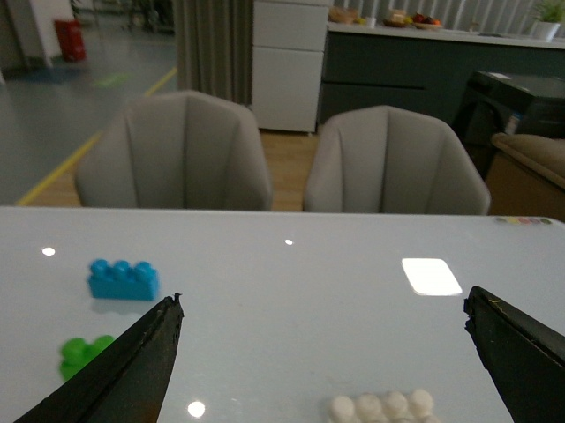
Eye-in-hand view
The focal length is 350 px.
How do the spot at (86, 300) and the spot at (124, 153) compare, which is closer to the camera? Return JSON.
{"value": "spot at (86, 300)"}
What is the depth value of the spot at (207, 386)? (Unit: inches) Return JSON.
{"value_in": 17.3}
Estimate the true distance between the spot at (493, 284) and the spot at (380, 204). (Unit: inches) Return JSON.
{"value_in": 16.6}
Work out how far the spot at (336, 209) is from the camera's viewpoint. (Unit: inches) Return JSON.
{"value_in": 37.3}
